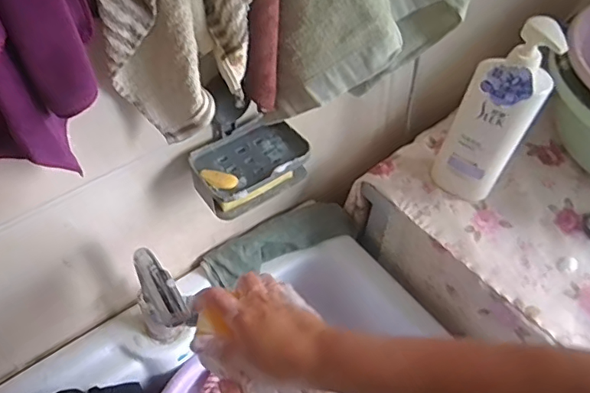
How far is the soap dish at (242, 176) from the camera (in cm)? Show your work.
Endpoints: (198, 193), (303, 137)
Actual size ≈ 14.7 cm
Size in pixels = √((303 − 198)² + (193 − 137)²) = 119 px
Focal length ≈ 520 px
Distance from the camera = focal length × actual size / size in pixels = 520 × 14.7 / 119 = 64.2 cm
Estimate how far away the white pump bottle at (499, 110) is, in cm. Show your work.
Endpoints: (551, 17), (447, 191)
Actual size ≈ 26.2 cm
Size in pixels = √((551 − 447)² + (191 − 17)²) = 203 px
Distance from the camera = focal length × actual size / size in pixels = 520 × 26.2 / 203 = 67.1 cm
